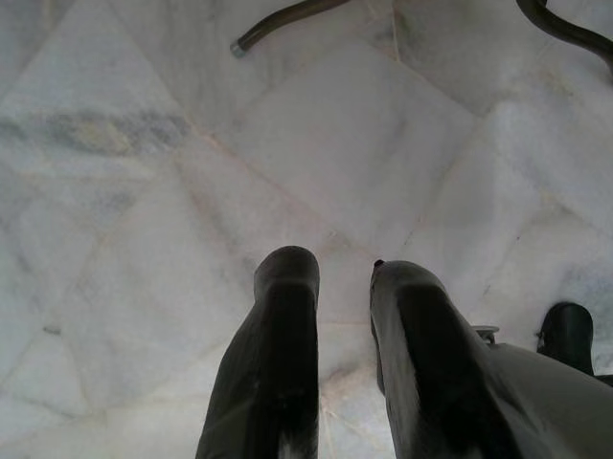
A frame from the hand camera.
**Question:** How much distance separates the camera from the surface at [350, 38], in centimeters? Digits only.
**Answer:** 65.7

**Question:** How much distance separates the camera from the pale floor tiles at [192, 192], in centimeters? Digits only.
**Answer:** 66.2

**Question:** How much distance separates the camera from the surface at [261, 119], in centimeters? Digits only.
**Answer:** 66.0

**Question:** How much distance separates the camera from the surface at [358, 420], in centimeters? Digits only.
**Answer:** 62.0

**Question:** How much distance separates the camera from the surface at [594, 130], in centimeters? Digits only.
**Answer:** 61.7

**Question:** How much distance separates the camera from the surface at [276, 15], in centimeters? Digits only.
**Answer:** 57.6

